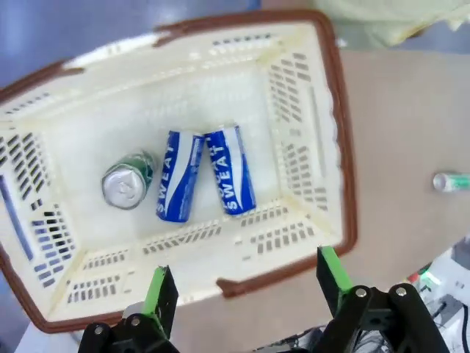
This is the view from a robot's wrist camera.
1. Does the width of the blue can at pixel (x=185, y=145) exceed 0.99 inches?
yes
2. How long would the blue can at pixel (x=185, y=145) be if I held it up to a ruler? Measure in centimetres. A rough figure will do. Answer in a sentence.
The maximum extent of the blue can at pixel (x=185, y=145) is roughly 13 centimetres.
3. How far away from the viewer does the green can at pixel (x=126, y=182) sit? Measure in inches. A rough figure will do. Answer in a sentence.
Along the camera's viewing axis, the green can at pixel (x=126, y=182) is 11 inches out.
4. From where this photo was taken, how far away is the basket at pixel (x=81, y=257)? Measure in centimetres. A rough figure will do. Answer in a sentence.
The distance from the camera to the basket at pixel (x=81, y=257) is 37 centimetres.
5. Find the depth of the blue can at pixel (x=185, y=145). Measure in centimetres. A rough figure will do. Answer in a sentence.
In camera coordinates, the blue can at pixel (x=185, y=145) has a depth of 36 centimetres.
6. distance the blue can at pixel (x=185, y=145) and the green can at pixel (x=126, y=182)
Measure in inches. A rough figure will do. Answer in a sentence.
The distance of the blue can at pixel (x=185, y=145) from the green can at pixel (x=126, y=182) is about 4 inches.
